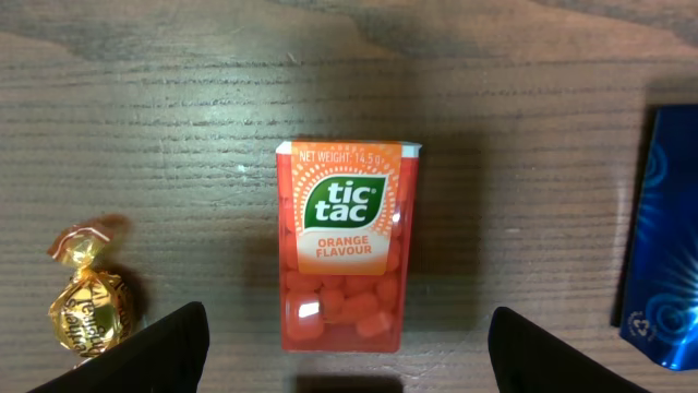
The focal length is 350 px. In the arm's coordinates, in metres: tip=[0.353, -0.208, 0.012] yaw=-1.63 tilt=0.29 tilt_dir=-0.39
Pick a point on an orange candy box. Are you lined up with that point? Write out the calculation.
Orange candy box: pixel (348, 262)
Spot straight below the gripper: (341, 317)
Gap right in the image ≈ 0.001 m
Gap up in the image ≈ 0.017 m
Image right, in the arm's axes = (cos(yaw), sin(yaw)) = (cos(-1.63), sin(-1.63)) = (-0.059, -0.998)
Image up, in the arm's axes = (-sin(yaw), cos(yaw)) = (0.998, -0.059)
Move = gap right * image right + gap up * image up = 0.001 * (-0.059, -0.998) + 0.017 * (0.998, -0.059) = (0.017, -0.002) m
New position = tip + move = (0.353, -0.208) + (0.017, -0.002) = (0.370, -0.210) m
Distance to move = sqrt(0.017^2 + (-0.002)^2) = 0.017 m
Lined up (within 0.02 m)? 0.017 < 0.02, so yes
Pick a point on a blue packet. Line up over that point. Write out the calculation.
Blue packet: pixel (665, 240)
Spot straight below the gripper: (341, 317)
Gap right in the image ≈ 0.100 m
Gap up in the image ≈ 0.022 m
Image right, in the arm's axes = (cos(yaw), sin(yaw)) = (cos(-1.63), sin(-1.63)) = (-0.059, -0.998)
Image up, in the arm's axes = (-sin(yaw), cos(yaw)) = (0.998, -0.059)
Move = gap right * image right + gap up * image up = 0.100 * (-0.059, -0.998) + 0.022 * (0.998, -0.059) = (0.016, -0.101) m
New position = tip + move = (0.353, -0.208) + (0.016, -0.101) = (0.369, -0.309) m
Distance to move = sqrt(0.016^2 + (-0.101)^2) = 0.102 m
Already lined up (within 0.02 m)? 0.102 >= 0.02, so no
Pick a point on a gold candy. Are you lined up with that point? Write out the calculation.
Gold candy: pixel (94, 300)
Spot straight below the gripper: (341, 317)
Gap right in the image ≈ -0.072 m
Gap up in the image ≈ 0.003 m
Image right, in the arm's axes = (cos(yaw), sin(yaw)) = (cos(-1.63), sin(-1.63)) = (-0.059, -0.998)
Image up, in the arm's axes = (-sin(yaw), cos(yaw)) = (0.998, -0.059)
Move = gap right * image right + gap up * image up = -0.072 * (-0.059, -0.998) + 0.003 * (0.998, -0.059) = (0.007, 0.072) m
New position = tip + move = (0.353, -0.208) + (0.007, 0.072) = (0.360, -0.136) m
Distance to move = sqrt(0.007^2 + 0.072^2) = 0.072 m
Lined up (within 0.02 m)? 0.072 >= 0.02, so no
